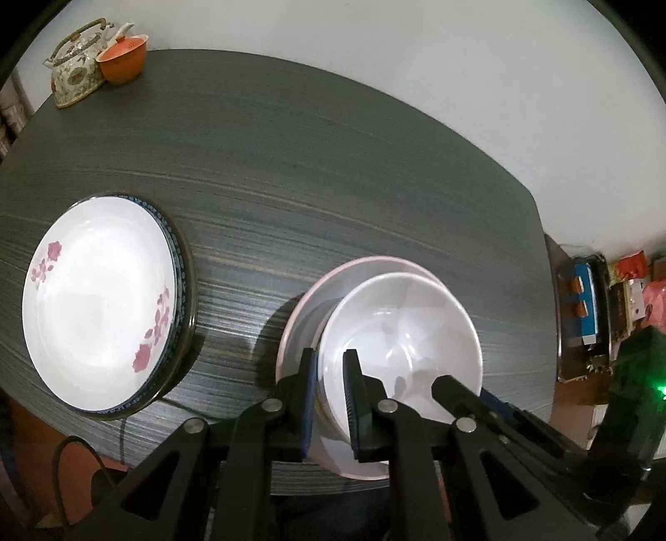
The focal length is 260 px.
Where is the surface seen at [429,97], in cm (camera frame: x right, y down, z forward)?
(16.5, -31.4, 31.6)

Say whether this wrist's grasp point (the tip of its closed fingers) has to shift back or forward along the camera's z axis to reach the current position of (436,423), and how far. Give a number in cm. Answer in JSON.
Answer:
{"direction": "back", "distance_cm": 5.7}

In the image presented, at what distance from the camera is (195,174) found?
188 mm

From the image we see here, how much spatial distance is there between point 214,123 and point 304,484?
1.109 ft

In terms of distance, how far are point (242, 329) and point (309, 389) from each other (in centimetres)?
10.0

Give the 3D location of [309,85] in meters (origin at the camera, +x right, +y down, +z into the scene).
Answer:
(-0.026, -0.275, 0.270)

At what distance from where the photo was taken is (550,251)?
57.3 cm

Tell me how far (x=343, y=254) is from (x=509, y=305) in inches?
10.53

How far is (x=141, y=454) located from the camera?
11.8cm

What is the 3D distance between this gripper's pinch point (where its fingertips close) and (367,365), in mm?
49

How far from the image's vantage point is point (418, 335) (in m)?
0.175

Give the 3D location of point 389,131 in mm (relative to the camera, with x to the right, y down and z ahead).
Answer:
(82, -212, 298)

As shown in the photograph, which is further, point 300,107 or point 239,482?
point 300,107

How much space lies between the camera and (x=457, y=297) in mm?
261

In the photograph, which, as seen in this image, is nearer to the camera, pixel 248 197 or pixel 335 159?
pixel 248 197

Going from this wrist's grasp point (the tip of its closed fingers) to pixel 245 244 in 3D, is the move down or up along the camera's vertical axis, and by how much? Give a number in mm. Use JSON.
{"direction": "up", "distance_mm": 68}

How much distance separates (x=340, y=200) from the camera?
234 millimetres

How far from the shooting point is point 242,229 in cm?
19.3

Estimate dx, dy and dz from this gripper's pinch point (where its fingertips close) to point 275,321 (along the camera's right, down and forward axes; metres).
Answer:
(-0.039, -0.010, 0.055)

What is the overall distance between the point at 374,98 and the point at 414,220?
223 mm

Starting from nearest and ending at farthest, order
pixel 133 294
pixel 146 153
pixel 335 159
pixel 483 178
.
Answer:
pixel 133 294 → pixel 146 153 → pixel 335 159 → pixel 483 178

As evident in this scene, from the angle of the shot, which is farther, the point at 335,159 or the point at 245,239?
the point at 335,159

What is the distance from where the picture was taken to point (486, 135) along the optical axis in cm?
36.4

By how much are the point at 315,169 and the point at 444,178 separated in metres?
0.197

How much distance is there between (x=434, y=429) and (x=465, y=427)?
11 millimetres

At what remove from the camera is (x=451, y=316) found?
0.164 m

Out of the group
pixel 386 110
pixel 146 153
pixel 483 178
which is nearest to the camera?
pixel 146 153
